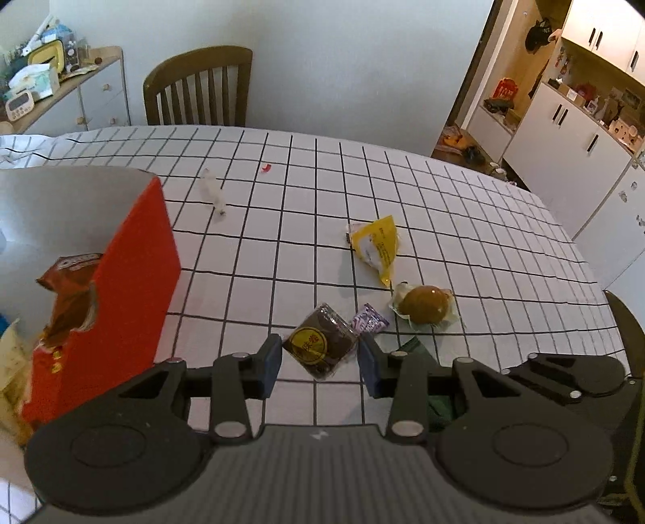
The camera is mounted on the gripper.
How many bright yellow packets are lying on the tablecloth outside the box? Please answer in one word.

One

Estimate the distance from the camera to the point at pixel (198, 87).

76.3 cm

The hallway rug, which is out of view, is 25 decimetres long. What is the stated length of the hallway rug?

25 decimetres

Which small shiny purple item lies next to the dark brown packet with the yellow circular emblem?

A small shiny purple wrapped item lies next to the dark brown packet.

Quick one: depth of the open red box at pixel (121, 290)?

15.2 cm

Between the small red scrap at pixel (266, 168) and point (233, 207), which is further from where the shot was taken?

the small red scrap at pixel (266, 168)

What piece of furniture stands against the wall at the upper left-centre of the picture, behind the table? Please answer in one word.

Chair

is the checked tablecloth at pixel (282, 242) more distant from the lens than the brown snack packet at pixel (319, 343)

yes

